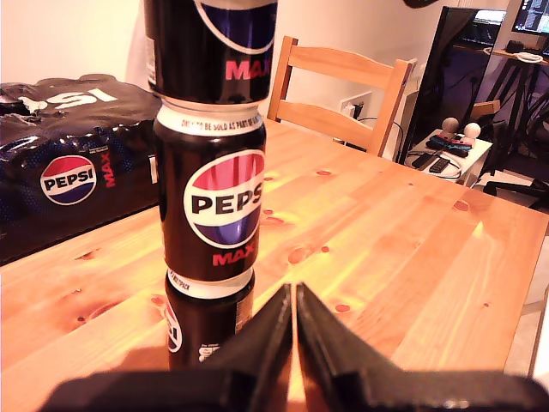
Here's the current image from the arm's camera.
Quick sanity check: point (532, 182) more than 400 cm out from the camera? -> No.
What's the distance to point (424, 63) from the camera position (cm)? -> ~172.0 cm.
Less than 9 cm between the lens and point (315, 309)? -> No.
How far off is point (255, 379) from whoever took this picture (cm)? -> ~7.2 cm.
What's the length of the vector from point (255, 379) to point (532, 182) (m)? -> ~3.157 m.
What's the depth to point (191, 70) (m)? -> ~0.181 m.
